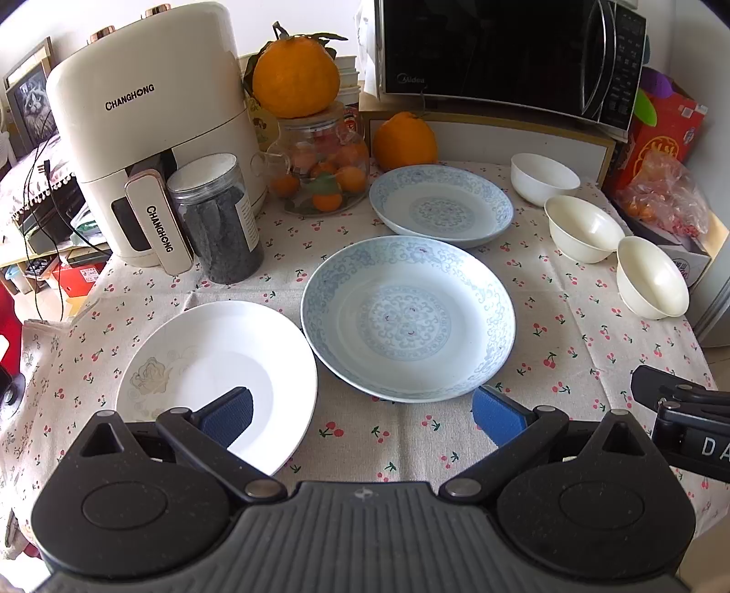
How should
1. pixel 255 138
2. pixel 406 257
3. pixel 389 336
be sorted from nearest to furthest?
pixel 389 336 → pixel 406 257 → pixel 255 138

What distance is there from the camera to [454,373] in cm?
25.9

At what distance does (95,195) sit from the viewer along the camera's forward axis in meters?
0.275

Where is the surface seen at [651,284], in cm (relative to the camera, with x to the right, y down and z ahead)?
(36.6, -3.3, 31.3)

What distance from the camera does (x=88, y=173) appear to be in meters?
0.254

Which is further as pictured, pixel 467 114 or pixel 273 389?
pixel 467 114

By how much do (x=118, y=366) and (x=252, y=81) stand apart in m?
0.339

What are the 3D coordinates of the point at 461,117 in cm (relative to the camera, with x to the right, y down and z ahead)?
(16.4, -32.1, 48.3)

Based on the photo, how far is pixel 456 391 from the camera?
0.752 feet

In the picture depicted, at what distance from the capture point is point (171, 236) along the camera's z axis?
28.8 cm

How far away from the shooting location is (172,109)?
250 millimetres

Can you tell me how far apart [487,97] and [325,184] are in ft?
0.954

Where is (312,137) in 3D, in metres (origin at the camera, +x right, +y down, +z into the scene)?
(-0.057, -0.199, 0.353)

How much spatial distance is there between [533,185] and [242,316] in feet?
1.294

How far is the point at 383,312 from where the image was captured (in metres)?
0.300

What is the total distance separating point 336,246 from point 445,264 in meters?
0.122

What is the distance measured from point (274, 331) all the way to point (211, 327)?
6.4 centimetres

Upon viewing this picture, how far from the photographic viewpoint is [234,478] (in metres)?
0.062

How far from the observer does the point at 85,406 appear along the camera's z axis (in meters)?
0.244

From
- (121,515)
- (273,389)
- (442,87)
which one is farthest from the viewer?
(442,87)

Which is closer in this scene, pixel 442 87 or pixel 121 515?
pixel 121 515

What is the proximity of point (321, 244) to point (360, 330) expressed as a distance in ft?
0.427
